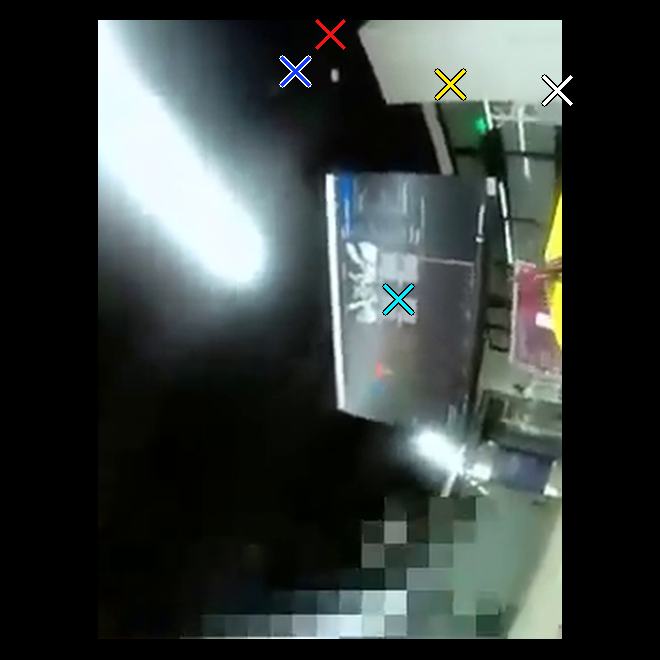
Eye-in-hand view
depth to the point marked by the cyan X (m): 0.8
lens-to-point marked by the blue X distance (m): 2.1
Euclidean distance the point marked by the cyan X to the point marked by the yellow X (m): 2.5
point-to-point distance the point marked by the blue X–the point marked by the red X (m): 0.5
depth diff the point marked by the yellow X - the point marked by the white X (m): 0.4
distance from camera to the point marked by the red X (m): 2.2
